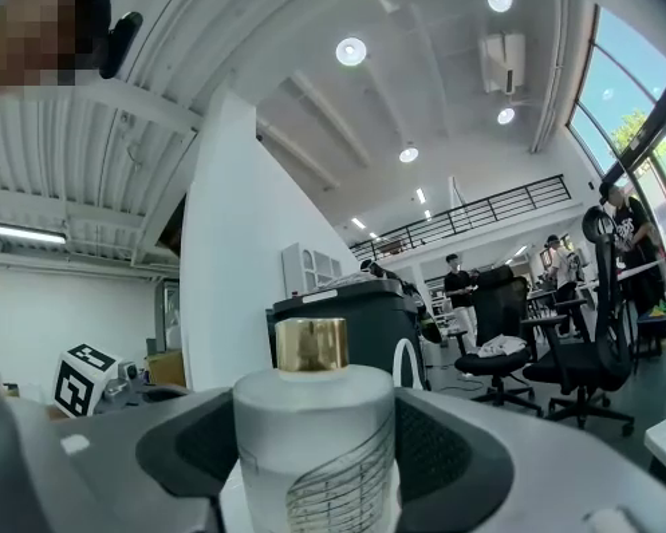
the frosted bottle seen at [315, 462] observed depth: 0.05 metres
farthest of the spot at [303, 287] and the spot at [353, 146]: the spot at [353, 146]
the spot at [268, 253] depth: 1.89 metres
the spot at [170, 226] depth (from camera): 1.85 metres
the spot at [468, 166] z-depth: 4.40 metres
